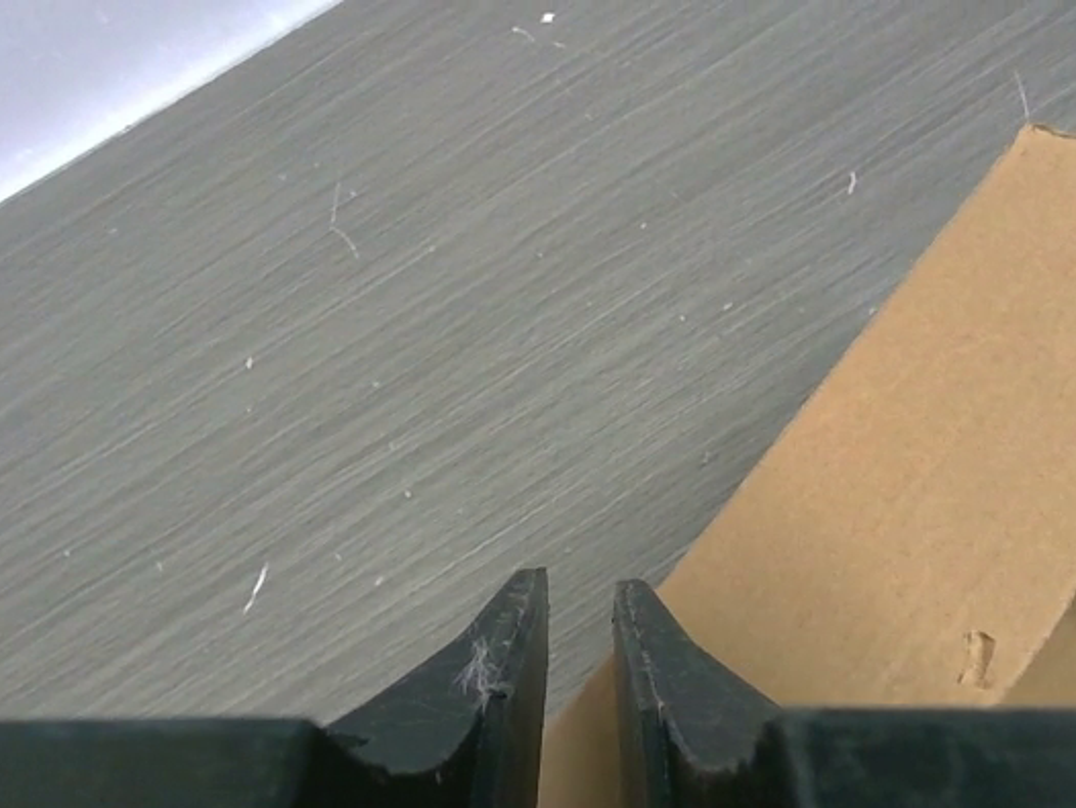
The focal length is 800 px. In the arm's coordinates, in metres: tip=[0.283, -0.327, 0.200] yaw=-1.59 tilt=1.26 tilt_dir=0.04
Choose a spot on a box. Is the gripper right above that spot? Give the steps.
Box: at (923, 547)
Going straight down, the gripper lands at: (656, 706)
Offset right in the picture ≈ 0.064 m
Offset up in the picture ≈ 0.005 m
Picture right, in the arm's axes = (cos(yaw), sin(yaw)) = (cos(-1.59), sin(-1.59)) = (-0.019, -1.000)
Picture up, in the arm's axes = (-sin(yaw), cos(yaw)) = (1.000, -0.019)
Move = offset right × picture right + offset up × picture up = 0.064 × (-0.019, -1.000) + 0.005 × (1.000, -0.019) = (0.004, -0.064) m
New position = tip + move = (0.283, -0.327) + (0.004, -0.064) = (0.287, -0.391) m
Length of the move = √(0.004² + (-0.064)²) = 0.064 m
Lined up (within 0.02 m)? 0.064 ≥ 0.02, so no
